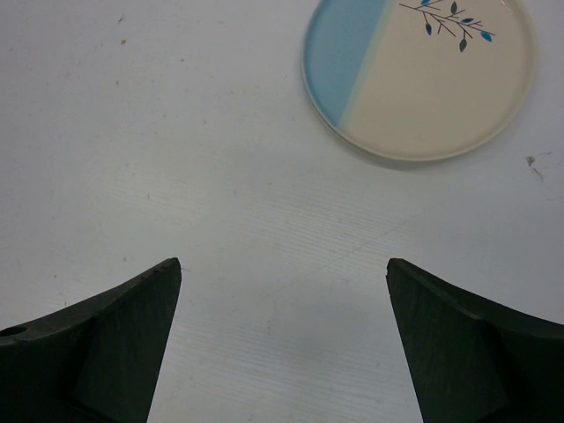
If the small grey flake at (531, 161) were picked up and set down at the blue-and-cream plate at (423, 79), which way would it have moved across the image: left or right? Left.
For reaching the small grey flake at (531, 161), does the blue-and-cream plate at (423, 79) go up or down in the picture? Down.
